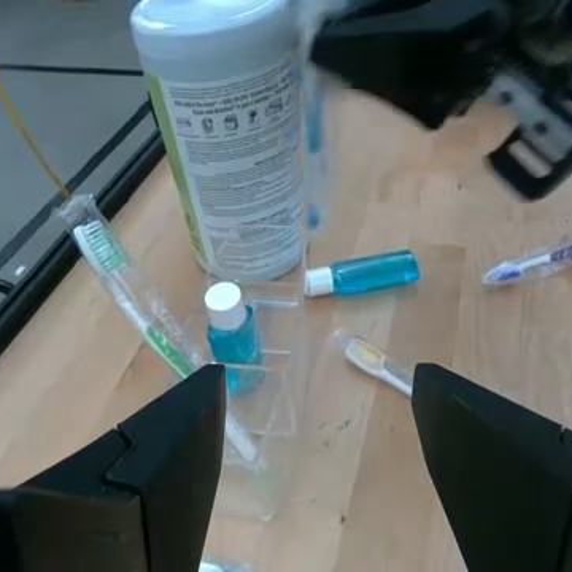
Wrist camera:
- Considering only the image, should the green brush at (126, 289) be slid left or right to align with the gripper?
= right
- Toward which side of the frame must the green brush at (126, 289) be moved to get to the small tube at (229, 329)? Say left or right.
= right
